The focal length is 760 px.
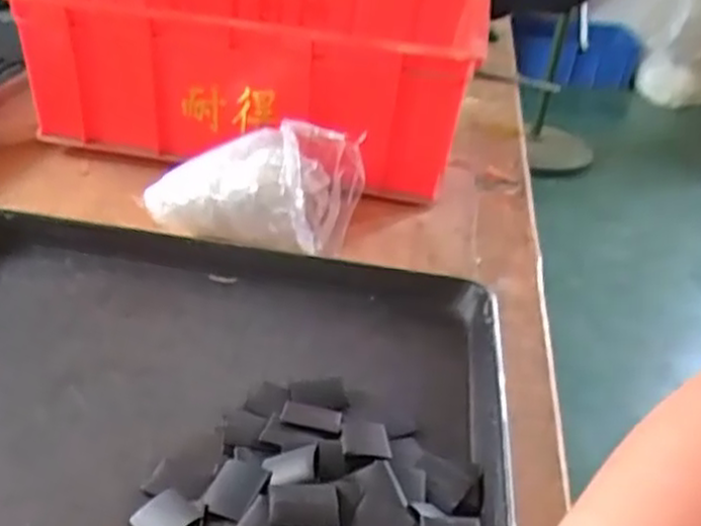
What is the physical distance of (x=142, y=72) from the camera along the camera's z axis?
0.638 metres

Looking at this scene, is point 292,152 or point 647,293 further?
point 647,293

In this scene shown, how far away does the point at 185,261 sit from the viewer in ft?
1.771

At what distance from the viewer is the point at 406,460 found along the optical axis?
1.303ft

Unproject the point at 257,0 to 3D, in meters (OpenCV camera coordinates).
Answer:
(-0.109, -0.305, 0.880)

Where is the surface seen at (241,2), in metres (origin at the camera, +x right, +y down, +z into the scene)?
(-0.129, -0.305, 0.886)

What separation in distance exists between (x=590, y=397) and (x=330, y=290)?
134.9 cm

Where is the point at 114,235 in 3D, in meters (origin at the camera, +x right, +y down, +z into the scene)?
(-0.174, -0.021, 0.544)

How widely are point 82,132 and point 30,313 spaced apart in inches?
9.95

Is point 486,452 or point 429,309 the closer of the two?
point 486,452

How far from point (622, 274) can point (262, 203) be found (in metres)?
1.877

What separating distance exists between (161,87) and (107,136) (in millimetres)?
76

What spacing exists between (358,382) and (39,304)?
0.220m

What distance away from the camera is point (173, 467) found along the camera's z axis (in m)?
0.382

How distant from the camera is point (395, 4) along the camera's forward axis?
0.923m

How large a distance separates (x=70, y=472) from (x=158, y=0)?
67.2 cm

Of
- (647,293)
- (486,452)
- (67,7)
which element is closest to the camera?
(486,452)

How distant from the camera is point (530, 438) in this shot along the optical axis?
0.473 metres

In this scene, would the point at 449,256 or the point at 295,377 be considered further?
the point at 449,256

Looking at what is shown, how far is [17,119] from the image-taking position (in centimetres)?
70.4

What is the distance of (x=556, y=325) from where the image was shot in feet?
6.270

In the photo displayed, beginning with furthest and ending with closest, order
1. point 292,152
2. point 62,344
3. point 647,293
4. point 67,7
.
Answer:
1. point 647,293
2. point 67,7
3. point 292,152
4. point 62,344

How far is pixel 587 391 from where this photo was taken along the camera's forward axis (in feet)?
5.767
